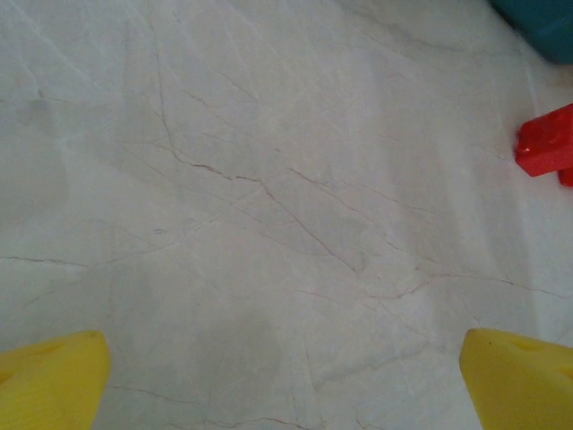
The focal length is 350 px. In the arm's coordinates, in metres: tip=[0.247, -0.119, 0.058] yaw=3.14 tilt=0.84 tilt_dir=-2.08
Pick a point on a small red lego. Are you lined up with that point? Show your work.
Small red lego: pixel (543, 151)
Where the gripper would land if lowered vertically: (229, 337)
Error right in the picture ≈ 0.193 m
Error up in the picture ≈ 0.102 m
Picture right, in the arm's axes = (cos(yaw), sin(yaw)) = (cos(3.14), sin(3.14)) = (-1.000, 0.002)
Picture up, in the arm's axes = (-sin(yaw), cos(yaw)) = (-0.002, -1.000)
Move = error right · picture right + error up · picture up = 0.193 · (-1.000, 0.002) + 0.102 · (-0.002, -1.000) = (-0.193, -0.102) m
Target = tip + move = (0.247, -0.119) + (-0.193, -0.102) = (0.054, -0.221) m
Length of the move = √((-0.193)² + (-0.102)²) = 0.218 m
Lined up (within 0.02 m)? 0.218 ≥ 0.02, so no
